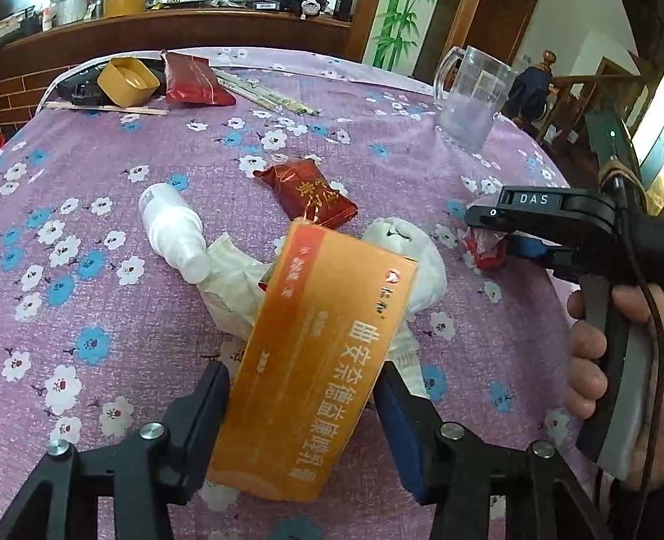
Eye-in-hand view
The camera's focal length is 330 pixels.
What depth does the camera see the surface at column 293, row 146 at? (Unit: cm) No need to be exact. ~30 cm.
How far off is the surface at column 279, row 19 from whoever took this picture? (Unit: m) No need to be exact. ~0.56 m.
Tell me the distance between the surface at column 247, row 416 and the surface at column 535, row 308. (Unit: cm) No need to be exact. ~25 cm.
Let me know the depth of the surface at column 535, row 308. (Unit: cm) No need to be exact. ~24 cm.
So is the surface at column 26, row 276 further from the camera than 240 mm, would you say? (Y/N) N.
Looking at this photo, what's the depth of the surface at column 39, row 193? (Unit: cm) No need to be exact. ~18 cm.
